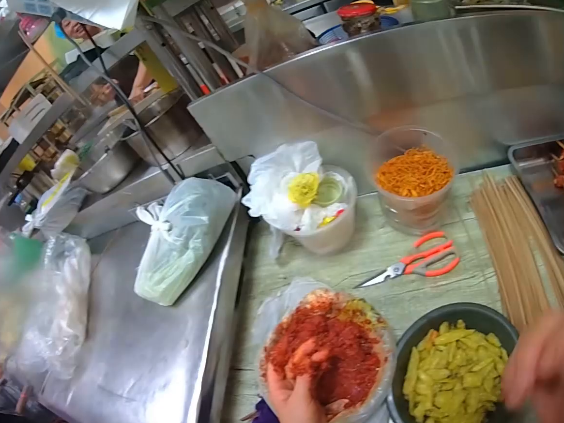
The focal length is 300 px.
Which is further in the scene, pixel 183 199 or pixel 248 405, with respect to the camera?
pixel 183 199

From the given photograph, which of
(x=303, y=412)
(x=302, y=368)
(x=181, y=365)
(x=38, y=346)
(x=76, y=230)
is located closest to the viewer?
(x=303, y=412)

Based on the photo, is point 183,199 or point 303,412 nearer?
point 303,412

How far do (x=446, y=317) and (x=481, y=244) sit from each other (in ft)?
0.62

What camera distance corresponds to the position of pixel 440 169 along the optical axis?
473 mm

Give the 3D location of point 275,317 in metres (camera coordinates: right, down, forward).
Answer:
(-0.010, 0.190, 0.516)

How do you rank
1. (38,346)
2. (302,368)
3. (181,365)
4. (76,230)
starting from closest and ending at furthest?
(302,368) → (181,365) → (38,346) → (76,230)

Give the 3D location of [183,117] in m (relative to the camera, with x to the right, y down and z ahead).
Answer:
(-0.214, -0.214, 0.615)

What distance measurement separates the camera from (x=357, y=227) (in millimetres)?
640

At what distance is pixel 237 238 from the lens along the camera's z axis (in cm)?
63.0

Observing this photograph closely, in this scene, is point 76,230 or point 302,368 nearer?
point 302,368

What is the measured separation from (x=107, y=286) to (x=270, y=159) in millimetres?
606

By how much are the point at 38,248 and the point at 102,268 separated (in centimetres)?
32.0

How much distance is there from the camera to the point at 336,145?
0.62m

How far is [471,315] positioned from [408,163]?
292 millimetres

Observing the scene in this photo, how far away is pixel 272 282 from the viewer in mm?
613

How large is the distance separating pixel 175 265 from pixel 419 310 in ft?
1.45

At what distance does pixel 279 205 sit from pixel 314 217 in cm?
6.8

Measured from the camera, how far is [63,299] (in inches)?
22.68

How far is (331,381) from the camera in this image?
409 mm

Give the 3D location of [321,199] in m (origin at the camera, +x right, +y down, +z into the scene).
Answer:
(0.080, -0.025, 0.601)

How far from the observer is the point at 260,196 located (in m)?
0.54

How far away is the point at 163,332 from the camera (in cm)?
48.5
